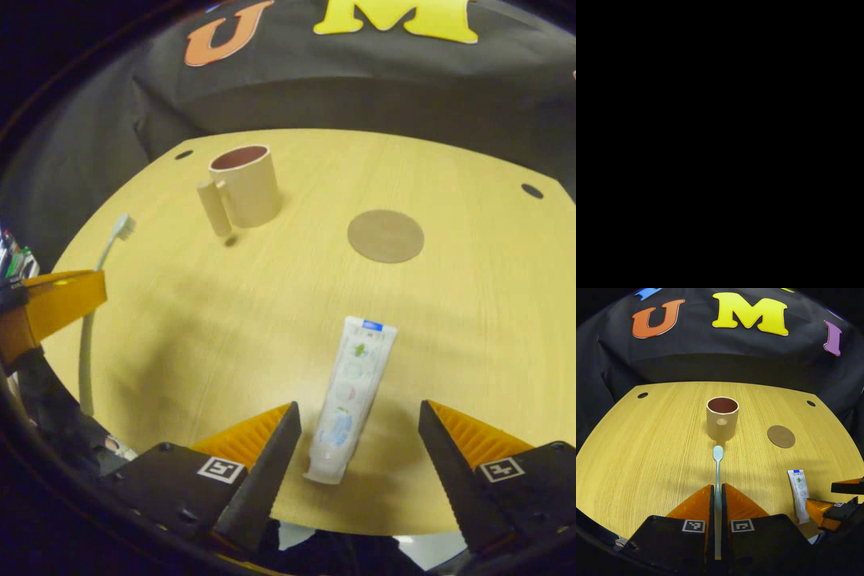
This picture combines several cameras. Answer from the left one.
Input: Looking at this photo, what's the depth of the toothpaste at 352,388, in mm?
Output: About 173 mm
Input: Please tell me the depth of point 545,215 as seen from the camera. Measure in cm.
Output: About 26.8 cm
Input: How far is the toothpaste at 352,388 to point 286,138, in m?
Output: About 0.616 m
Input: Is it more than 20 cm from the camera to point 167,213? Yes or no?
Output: Yes
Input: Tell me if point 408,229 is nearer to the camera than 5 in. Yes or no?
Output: No
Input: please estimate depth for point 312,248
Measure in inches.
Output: About 11.8 in
